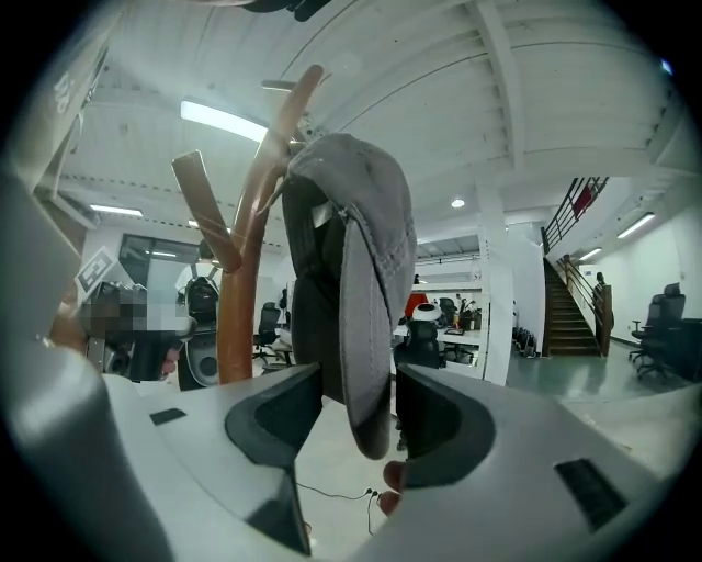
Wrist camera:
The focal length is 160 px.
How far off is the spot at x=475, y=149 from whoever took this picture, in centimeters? I'd say 125.1 centimeters.
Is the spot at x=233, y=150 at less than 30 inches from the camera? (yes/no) no
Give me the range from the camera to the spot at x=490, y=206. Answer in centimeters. 133.1 centimeters from the camera.
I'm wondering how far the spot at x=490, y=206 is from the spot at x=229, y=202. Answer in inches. Just about 152.2 inches.
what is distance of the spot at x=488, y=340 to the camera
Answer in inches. 50.1 inches, roughly.
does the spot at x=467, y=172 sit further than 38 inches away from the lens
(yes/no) yes
